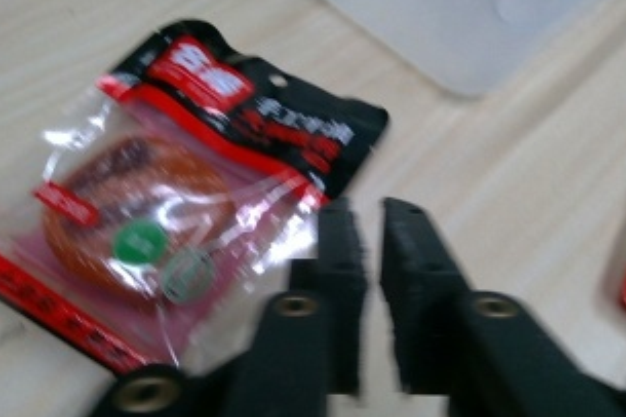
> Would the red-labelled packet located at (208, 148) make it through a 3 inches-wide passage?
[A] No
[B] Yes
A
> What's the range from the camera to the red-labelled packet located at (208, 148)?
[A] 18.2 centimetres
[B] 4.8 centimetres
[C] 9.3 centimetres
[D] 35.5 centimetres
A
